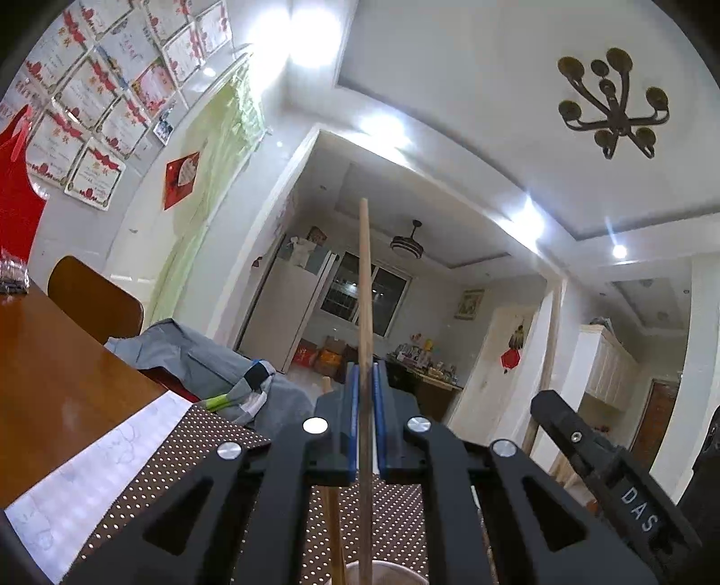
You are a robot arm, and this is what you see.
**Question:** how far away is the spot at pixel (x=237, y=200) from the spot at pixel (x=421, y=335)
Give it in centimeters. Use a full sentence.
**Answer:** Going straight from the spot at pixel (x=421, y=335) to the spot at pixel (x=237, y=200) covers 383.2 centimeters.

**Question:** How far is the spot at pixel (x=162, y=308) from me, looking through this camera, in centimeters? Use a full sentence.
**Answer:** From the viewpoint of this photo, the spot at pixel (x=162, y=308) is 168.6 centimeters away.

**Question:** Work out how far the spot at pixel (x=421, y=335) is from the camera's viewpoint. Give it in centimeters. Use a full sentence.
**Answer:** The spot at pixel (x=421, y=335) has a depth from the camera of 485.7 centimeters.

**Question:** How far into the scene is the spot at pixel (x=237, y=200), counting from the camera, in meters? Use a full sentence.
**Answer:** From the lens, the spot at pixel (x=237, y=200) is about 1.934 meters away.

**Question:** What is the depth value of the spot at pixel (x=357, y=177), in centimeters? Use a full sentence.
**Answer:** Looking through the camera, the spot at pixel (x=357, y=177) is about 320.5 centimeters away.

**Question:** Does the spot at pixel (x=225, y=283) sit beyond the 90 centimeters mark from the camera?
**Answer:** yes

